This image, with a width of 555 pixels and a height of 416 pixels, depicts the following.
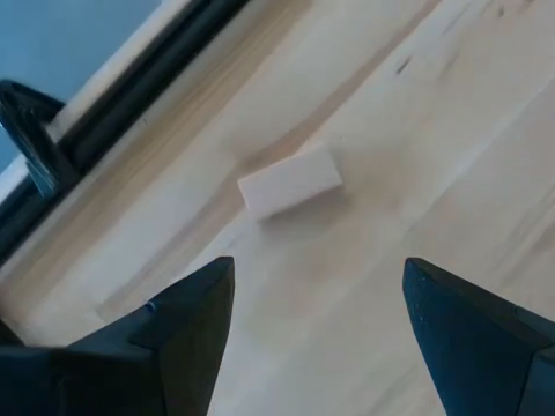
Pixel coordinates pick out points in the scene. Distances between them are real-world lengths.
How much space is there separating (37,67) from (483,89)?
1.045ft

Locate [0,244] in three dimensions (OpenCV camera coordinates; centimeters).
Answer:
(-18.4, 2.4, 25.4)

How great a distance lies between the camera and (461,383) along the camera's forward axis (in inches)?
2.99

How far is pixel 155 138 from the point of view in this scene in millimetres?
262

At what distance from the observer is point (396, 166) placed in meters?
0.244

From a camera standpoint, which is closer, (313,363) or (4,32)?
(313,363)

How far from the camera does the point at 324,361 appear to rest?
244 mm

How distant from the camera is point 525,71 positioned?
23.8 cm

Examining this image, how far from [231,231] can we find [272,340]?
7.7 centimetres

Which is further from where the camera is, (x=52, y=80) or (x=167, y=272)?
(x=52, y=80)

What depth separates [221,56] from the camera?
0.259 meters

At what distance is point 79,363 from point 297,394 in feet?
0.765

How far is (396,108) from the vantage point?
0.807ft

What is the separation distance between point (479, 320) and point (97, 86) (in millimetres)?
271

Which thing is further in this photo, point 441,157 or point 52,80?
point 52,80

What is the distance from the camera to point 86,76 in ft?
0.898

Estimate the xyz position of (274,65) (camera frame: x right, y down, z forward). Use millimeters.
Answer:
(-2, -97, 255)
